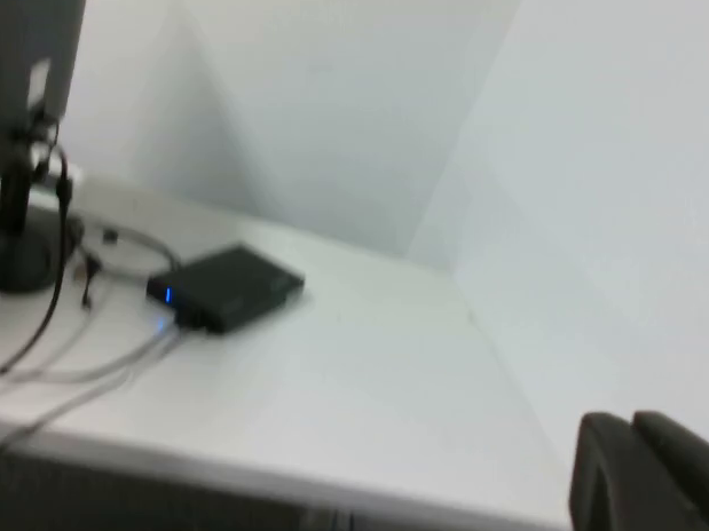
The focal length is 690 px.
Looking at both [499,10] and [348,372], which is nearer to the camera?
[348,372]

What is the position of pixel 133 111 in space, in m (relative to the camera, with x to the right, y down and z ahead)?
(-0.352, -0.246, 1.118)

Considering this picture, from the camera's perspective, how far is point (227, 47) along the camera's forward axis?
1078 millimetres

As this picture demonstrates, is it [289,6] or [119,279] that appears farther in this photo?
[289,6]

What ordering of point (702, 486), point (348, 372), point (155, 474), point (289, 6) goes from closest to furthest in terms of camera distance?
point (702, 486)
point (155, 474)
point (348, 372)
point (289, 6)

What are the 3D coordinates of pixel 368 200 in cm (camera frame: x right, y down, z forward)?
(2.5, -11.6, 124.6)

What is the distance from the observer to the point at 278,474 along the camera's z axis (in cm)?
62.2

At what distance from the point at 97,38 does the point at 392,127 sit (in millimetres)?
477

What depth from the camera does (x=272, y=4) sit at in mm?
1052

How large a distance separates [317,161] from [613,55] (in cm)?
52.1

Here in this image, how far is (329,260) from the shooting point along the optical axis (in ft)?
3.451

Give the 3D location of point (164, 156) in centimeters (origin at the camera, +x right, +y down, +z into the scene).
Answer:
(-31.6, -18.2, 116.3)

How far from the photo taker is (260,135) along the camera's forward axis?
1160 mm

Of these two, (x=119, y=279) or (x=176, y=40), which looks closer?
(x=119, y=279)

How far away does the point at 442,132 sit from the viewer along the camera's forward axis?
119.5 cm

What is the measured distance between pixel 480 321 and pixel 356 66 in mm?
448

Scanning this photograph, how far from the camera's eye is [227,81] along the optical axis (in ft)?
3.630

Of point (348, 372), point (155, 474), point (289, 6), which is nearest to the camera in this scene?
point (155, 474)

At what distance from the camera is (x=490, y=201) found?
1073 millimetres

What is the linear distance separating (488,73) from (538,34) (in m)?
0.152

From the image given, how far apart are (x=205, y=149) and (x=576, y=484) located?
111.1cm

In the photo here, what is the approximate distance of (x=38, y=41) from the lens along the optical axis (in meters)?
0.689

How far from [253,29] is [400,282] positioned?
0.446m
